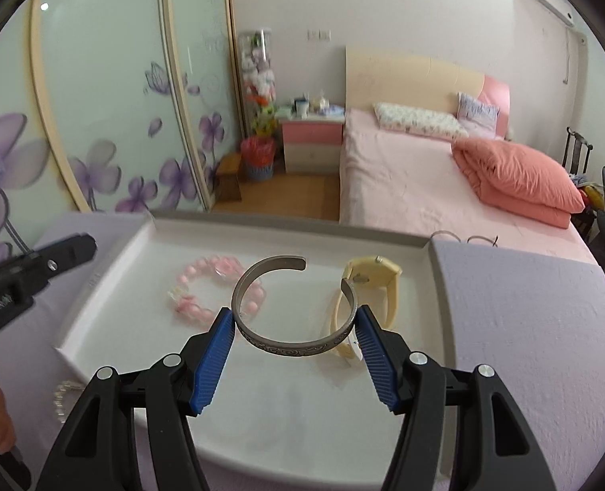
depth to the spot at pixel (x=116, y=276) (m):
0.219
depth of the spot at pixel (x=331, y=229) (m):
0.235
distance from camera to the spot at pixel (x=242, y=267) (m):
0.227
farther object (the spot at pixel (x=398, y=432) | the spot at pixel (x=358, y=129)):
spot at pixel (x=358, y=129)
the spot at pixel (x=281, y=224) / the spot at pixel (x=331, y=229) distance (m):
0.049
